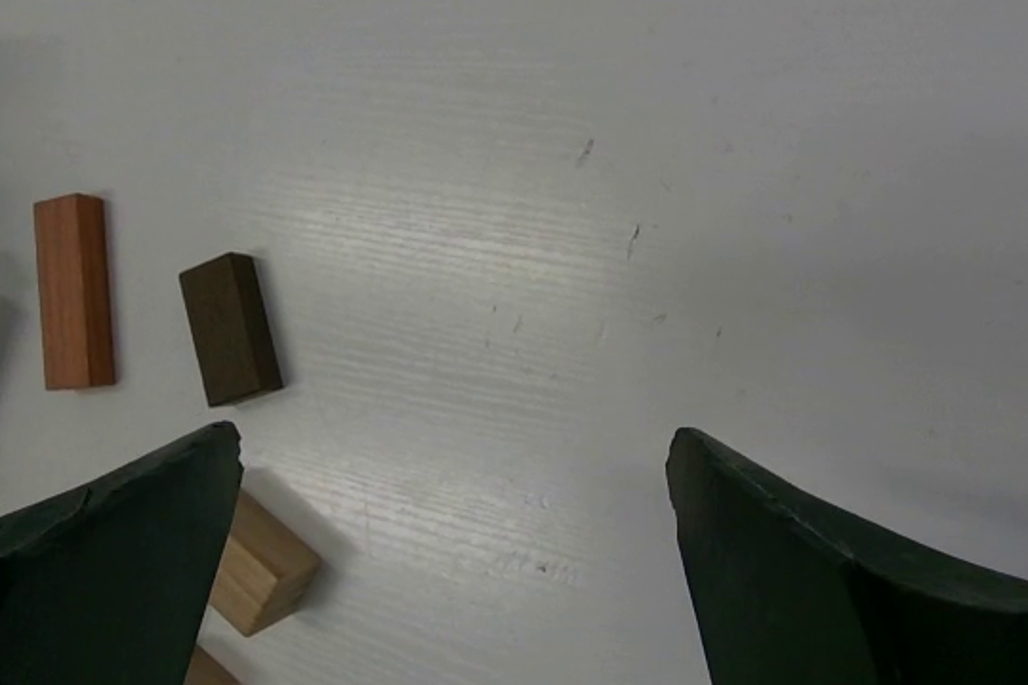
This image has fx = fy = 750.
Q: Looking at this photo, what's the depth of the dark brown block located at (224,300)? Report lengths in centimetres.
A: 30.8
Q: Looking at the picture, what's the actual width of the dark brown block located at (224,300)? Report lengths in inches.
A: 1.2
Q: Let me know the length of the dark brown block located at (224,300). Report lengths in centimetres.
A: 6.0
